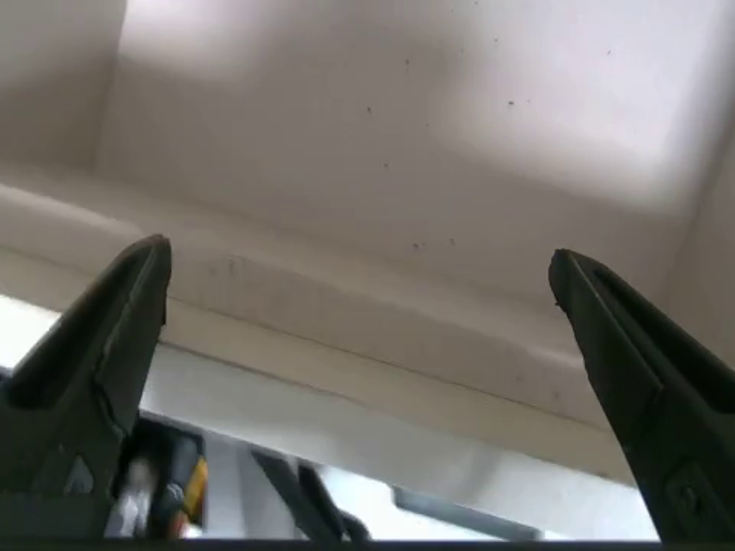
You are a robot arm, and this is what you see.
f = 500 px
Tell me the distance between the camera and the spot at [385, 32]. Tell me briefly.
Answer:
Around 26.6 cm.
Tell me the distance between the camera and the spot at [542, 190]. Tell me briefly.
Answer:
Around 28.3 cm.
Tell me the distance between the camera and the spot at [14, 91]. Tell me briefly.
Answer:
Around 20.2 cm.
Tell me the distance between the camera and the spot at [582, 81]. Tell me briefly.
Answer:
Around 27.3 cm.
